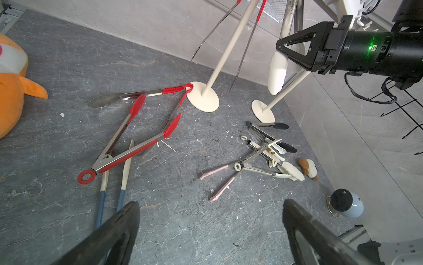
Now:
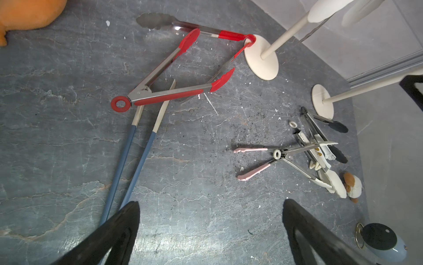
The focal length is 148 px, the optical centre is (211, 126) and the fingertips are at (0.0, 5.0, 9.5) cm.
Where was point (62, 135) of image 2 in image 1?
[32, 227]
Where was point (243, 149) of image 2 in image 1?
[207, 173]
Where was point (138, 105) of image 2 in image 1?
[102, 172]
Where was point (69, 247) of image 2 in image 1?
out of view
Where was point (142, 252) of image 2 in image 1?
out of view
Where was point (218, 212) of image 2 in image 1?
[201, 238]
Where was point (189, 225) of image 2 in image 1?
[177, 263]
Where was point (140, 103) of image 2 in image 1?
[104, 170]
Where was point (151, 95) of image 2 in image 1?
[113, 159]
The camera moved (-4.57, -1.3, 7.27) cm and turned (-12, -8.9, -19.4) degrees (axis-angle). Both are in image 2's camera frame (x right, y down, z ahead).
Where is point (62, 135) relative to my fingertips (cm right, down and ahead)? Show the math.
In image 1: (32, 227)
Lens distortion: small
Without the rotation = (32, 227) rotated by (12, 8.9, 19.4) degrees = (76, 130)
Disparity in x = 76 - 62 = 14 px
Pixels from centre = 76 - 211 = -135 px
Depth = (focal length * move right - pixels from centre * move ahead) / disparity = (148 * (-4.57) - (-135) * 7.27) / 14 = (-676.36 - (-981.45)) / 14 = 305.09 / 14 = 21.8 cm
Right of the camera = (x - centre x) * depth / focal length = (62 - 211) * 21.8 / 148 = -21.9 cm
Down from the camera = (y - centre y) * depth / focal length = (135 - 126) * 21.8 / 148 = 1.3 cm
From the fingertips = (right, down, depth) - fingertips = (-21.9, 1.3, 21.8) - (0.0, 5.0, 9.5) = (-21.9, -3.7, 12.3) cm
Between the fingers? no
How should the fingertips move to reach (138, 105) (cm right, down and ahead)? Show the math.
In image 1: (102, 172)
Lens distortion: small
Without the rotation = (102, 172) rotated by (12, 8.9, 19.4) degrees = (132, 107)
Disparity in x = 132 - 138 = -6 px, too small to triangulate
Depth by eye ~ 22.4 cm
Right of the camera ~ -11.0 cm
Down from the camera ~ -3.0 cm
From the fingertips = (right, down, depth) - fingertips = (-11.0, -3.0, 22.4) - (0.0, 5.0, 9.5) = (-11.0, -8.0, 12.9) cm
Between the fingers? no
